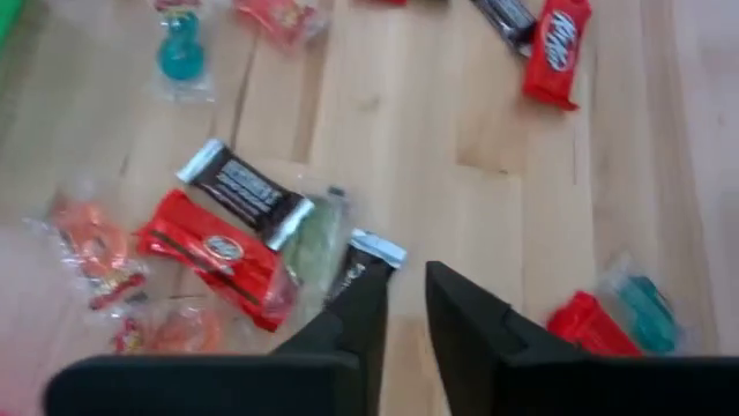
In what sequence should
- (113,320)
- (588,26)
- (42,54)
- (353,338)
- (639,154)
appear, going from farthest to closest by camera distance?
(588,26), (639,154), (42,54), (113,320), (353,338)

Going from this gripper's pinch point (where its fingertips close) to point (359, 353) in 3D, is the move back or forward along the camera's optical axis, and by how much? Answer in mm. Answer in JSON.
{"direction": "back", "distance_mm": 51}

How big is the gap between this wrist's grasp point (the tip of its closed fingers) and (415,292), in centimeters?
10.3

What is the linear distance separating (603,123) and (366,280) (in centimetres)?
23.4

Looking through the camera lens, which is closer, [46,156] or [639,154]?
[46,156]

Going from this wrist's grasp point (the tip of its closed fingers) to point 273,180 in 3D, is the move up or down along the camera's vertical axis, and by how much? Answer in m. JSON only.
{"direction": "up", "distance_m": 0.036}

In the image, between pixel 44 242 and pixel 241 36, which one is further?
pixel 241 36

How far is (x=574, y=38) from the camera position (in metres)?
0.243

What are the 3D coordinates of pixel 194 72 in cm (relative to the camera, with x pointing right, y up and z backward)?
(-10.6, 8.3, -22.1)

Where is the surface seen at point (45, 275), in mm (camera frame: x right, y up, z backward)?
(-166, -33, -188)

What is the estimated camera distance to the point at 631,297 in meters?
0.209

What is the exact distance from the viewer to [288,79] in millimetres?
228

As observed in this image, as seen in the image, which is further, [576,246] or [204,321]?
[576,246]

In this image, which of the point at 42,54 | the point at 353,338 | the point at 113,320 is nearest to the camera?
the point at 353,338

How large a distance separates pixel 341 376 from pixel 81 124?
0.242 meters

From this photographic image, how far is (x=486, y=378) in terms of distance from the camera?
0.063 m

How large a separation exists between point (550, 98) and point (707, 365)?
0.234 metres

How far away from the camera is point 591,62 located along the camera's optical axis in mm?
259

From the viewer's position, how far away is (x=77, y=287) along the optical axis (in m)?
0.188

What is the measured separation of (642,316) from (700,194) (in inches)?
4.03

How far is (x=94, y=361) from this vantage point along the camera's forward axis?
3.5 centimetres

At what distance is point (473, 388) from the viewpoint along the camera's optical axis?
69 mm

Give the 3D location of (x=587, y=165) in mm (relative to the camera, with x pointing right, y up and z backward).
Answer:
(138, 29, -239)

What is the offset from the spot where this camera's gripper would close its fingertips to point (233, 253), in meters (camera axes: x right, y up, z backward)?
(-0.081, -0.002, -0.080)

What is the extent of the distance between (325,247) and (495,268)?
0.099m

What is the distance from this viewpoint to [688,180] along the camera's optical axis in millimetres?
246

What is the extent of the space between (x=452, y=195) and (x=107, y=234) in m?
0.189
